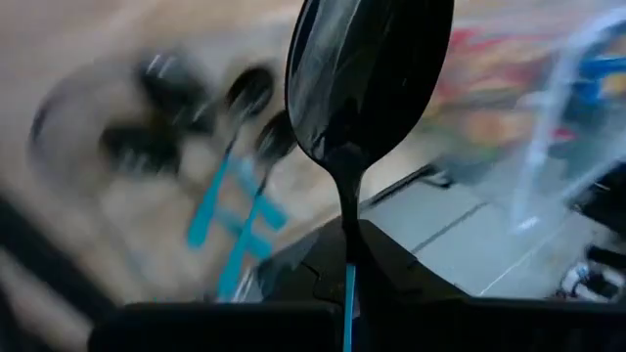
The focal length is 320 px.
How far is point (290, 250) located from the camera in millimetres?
361

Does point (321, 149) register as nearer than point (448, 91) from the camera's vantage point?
Yes

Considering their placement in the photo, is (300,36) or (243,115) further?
(243,115)

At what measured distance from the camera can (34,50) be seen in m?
0.177

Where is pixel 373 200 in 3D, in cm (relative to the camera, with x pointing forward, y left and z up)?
(39.6, -7.1, -2.7)

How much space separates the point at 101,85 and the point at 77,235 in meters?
0.116

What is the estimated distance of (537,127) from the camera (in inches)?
8.82

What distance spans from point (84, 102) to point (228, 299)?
0.240 metres

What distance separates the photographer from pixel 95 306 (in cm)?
26.9

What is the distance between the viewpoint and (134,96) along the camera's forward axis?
21.0 cm

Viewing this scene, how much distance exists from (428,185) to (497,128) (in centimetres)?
15.7

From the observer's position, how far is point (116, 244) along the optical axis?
0.254m

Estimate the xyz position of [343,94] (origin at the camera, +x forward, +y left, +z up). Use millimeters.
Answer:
(102, -9, 27)

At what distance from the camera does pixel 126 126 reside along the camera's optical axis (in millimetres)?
217

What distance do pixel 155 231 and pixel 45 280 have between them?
8.1 cm

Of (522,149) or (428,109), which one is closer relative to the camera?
(522,149)

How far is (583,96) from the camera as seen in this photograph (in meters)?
0.297

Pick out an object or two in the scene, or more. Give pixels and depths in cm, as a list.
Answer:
- black spoon (367, 79): 10.2 cm
